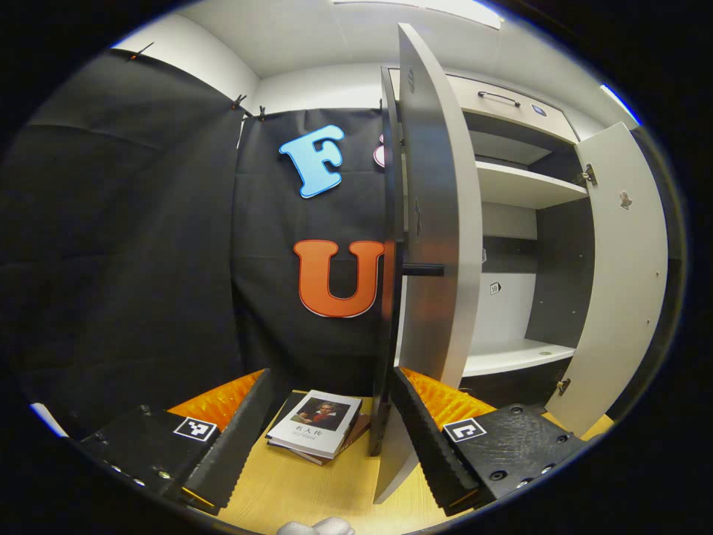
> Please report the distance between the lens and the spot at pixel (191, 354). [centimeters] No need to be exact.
about 55 centimeters
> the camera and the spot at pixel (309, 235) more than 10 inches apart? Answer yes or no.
yes
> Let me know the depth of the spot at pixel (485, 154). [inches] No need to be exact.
about 23 inches
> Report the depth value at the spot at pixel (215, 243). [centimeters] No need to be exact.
about 67 centimeters
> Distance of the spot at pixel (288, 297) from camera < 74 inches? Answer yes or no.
yes
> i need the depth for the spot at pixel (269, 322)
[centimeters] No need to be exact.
about 78 centimeters
